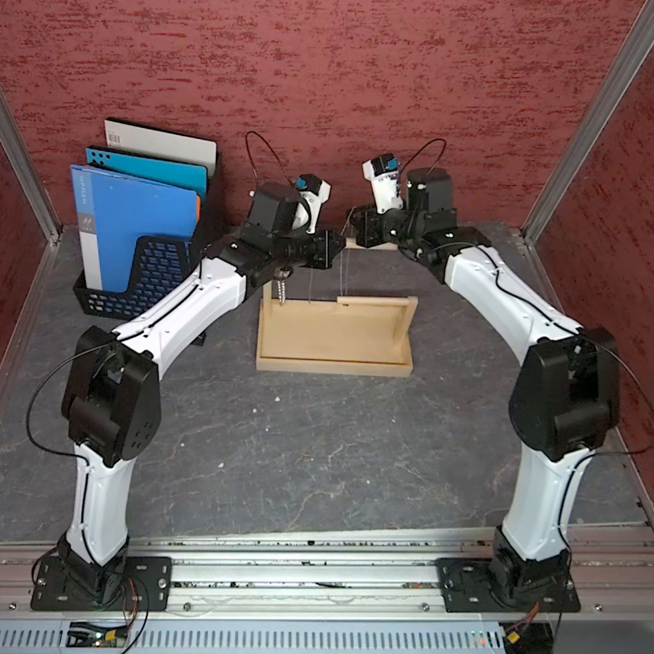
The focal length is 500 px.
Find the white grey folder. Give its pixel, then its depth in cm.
(157, 144), 99.7 cm
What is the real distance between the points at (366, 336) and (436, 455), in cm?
26.2
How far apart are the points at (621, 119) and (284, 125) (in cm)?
65.2
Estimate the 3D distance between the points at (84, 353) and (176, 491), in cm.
45.0
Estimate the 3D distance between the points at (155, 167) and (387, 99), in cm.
47.4
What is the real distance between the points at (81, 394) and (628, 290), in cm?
97.2
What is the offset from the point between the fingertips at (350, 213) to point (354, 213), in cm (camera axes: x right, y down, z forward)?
0.4, 0.1, -2.0
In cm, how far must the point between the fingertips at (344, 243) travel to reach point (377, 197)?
9.8
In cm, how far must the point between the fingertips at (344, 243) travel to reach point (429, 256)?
19.9
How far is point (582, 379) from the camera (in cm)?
56.6
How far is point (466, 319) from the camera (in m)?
1.09
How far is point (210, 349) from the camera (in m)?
1.02
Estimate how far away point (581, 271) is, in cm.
107.9
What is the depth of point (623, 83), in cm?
95.3
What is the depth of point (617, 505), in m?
0.84
